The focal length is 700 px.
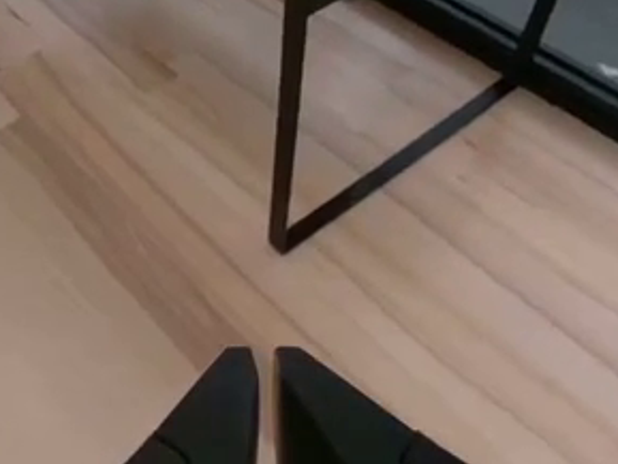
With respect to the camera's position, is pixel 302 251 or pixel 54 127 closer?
pixel 302 251

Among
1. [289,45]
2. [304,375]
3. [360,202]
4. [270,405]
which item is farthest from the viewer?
[360,202]

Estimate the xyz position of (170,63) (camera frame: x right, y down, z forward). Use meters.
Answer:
(-0.091, -0.110, 0.449)

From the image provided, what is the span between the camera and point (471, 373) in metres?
0.329

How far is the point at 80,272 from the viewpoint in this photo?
33.9 centimetres

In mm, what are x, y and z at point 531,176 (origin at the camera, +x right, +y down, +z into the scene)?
(122, -31, 411)

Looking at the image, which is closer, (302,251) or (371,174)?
(302,251)

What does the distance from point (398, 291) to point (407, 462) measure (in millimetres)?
284

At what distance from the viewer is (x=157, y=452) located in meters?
0.069

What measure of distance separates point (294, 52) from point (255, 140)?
0.148 m

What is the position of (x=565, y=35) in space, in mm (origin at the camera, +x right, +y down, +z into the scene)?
(650, -505, 1921)

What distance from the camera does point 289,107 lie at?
287 mm

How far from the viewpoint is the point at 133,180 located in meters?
0.382

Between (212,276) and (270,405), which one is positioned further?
(212,276)

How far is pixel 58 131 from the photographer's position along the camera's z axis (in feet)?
1.315

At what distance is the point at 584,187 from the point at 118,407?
10.96 inches

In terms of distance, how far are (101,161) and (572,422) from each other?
27.2cm

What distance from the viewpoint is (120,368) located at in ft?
1.015

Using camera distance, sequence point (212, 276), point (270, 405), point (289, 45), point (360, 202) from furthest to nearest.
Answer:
1. point (360, 202)
2. point (212, 276)
3. point (270, 405)
4. point (289, 45)

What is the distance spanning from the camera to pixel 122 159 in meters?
0.392

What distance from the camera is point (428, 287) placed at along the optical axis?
0.356 metres

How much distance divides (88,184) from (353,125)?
0.160 meters

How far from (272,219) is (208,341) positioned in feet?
0.222
